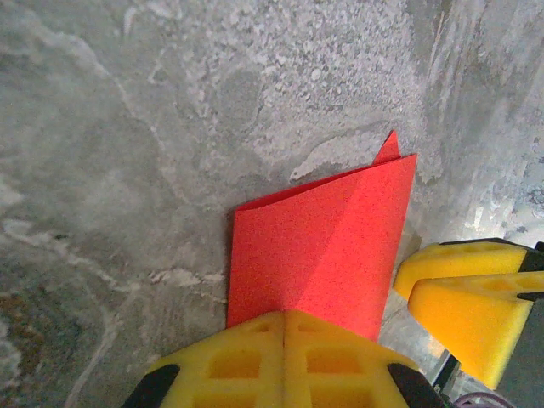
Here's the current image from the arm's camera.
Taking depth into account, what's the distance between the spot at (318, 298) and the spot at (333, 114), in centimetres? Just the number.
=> 5.7
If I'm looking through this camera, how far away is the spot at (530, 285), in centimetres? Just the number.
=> 12.5
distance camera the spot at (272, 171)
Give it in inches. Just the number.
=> 2.9
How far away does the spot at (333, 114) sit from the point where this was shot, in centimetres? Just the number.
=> 8.6
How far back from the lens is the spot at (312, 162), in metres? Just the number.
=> 0.085
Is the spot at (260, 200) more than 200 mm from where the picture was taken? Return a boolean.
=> false
